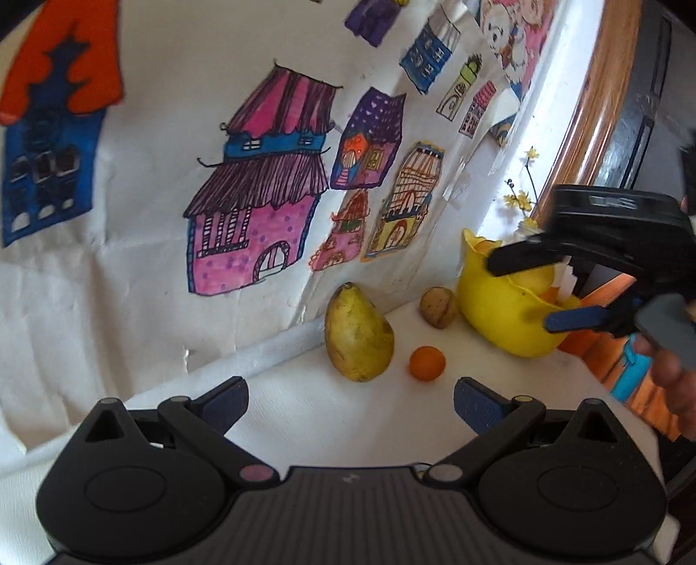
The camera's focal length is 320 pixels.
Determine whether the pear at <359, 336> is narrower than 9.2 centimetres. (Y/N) Y
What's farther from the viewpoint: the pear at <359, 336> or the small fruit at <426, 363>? The small fruit
